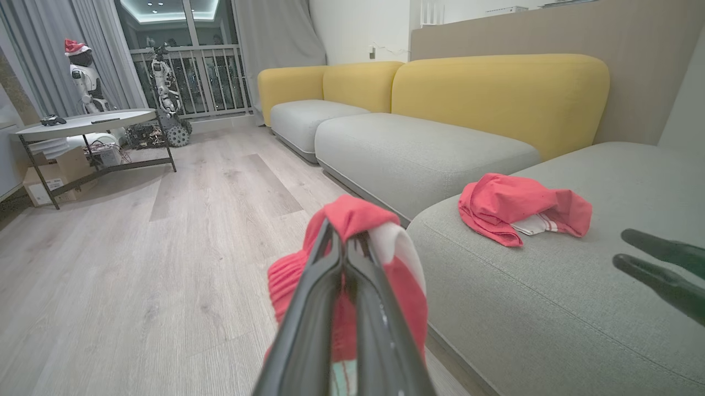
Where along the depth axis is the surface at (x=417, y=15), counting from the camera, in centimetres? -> Close to 218.1 centimetres.
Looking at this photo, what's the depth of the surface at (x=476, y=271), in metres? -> 0.490 metres, roughly.
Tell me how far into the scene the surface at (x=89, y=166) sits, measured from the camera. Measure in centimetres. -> That's 183.2 centimetres.
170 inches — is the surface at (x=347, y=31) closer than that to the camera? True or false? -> True
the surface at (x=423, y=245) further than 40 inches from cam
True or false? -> False
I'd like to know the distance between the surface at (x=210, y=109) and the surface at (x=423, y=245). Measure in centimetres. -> roughly 391.6 centimetres
